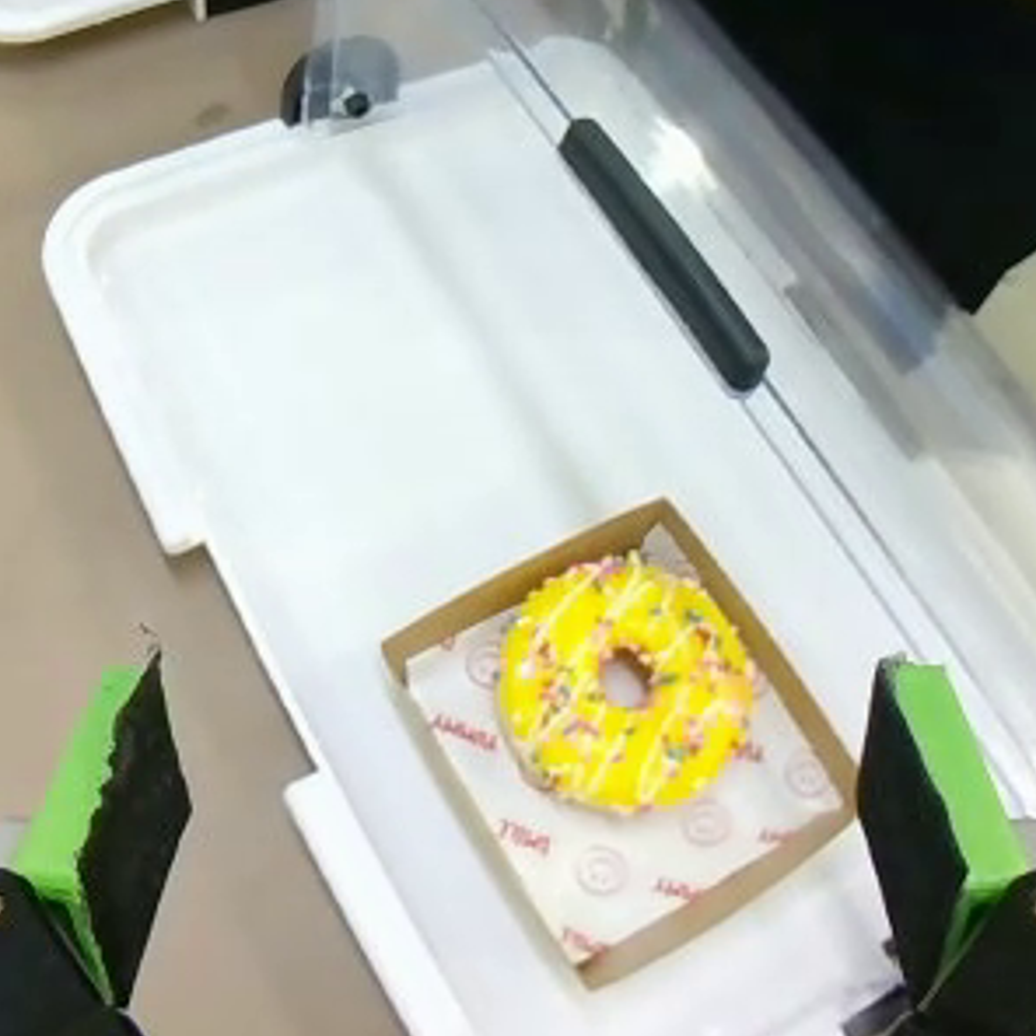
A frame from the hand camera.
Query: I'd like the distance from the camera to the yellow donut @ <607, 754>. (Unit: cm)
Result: 42.6 cm
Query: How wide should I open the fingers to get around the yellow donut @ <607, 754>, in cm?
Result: 9.3 cm
